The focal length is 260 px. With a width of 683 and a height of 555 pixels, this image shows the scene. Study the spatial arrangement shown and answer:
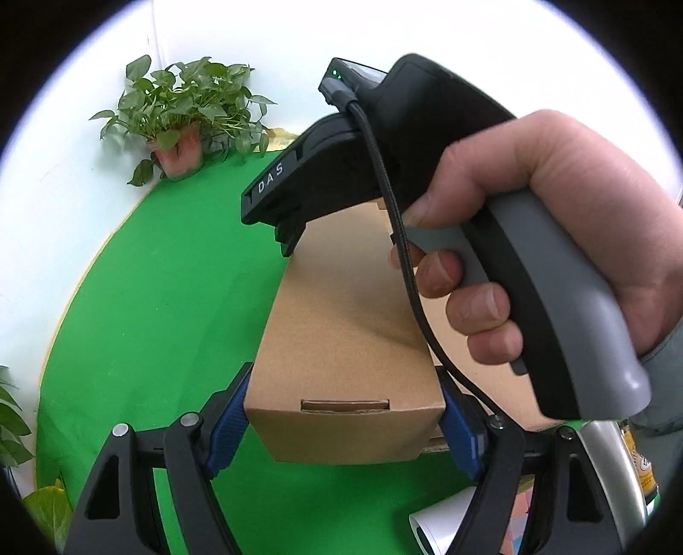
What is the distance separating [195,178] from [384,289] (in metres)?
0.69

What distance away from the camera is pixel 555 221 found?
0.06 meters

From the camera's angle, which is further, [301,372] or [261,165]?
[261,165]

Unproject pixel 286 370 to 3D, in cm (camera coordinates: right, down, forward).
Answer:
(-2.2, 3.0, 10.0)

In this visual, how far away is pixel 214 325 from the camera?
0.29 metres

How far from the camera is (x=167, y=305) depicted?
0.31 metres

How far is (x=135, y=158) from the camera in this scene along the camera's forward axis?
20.25 inches

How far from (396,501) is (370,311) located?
178 millimetres

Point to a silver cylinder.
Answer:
(611, 470)

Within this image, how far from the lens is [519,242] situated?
0.07m

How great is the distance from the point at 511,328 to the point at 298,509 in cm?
21.8

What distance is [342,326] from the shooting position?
0.397 feet

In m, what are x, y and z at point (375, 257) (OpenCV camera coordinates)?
(0.023, -0.025, 0.175)

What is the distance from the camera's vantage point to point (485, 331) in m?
0.09

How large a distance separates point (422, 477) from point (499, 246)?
20.8cm

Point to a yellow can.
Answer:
[640,465]

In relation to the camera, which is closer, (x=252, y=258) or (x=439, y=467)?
(x=439, y=467)

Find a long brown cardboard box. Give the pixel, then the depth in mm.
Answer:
(342, 342), 113 mm

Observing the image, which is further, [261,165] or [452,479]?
[261,165]

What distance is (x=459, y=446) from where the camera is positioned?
2.87 inches
